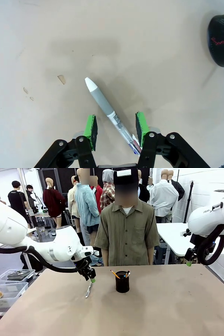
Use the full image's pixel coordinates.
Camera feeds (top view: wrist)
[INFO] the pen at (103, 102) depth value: 15.3 centimeters.
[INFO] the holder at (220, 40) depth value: 12.7 centimeters.
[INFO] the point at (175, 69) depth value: 15.5 centimeters.
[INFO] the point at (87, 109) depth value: 16.4 centimeters.
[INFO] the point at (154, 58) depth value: 15.1 centimeters.
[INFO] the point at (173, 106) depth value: 16.7 centimeters.
